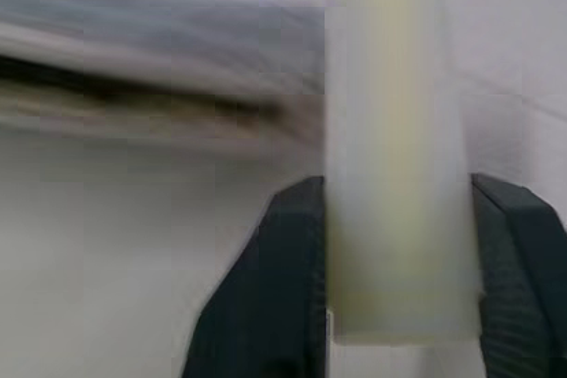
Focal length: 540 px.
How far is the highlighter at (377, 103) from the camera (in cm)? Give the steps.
True size ≈ 2.3 cm
Edges: (326, 105), (458, 101)
Size in pixels = √((458 - 326)² + (105 - 101)²) = 132 px
Depth = focal length × true size / size in pixels = 540 × 2.3 / 132 = 9.4 cm
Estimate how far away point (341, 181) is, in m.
0.09
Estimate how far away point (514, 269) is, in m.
0.07
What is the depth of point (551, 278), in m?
0.06
